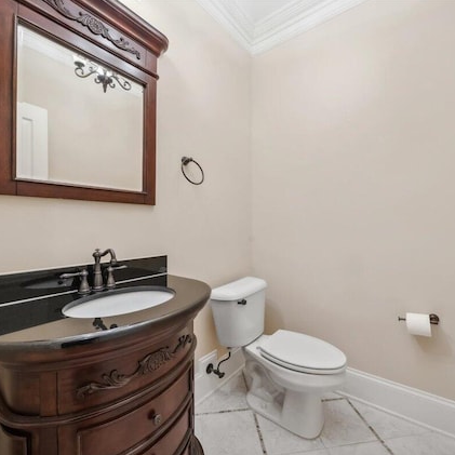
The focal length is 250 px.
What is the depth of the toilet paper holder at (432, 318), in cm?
134.7
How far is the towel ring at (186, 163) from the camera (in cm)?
147.9
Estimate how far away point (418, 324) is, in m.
1.337
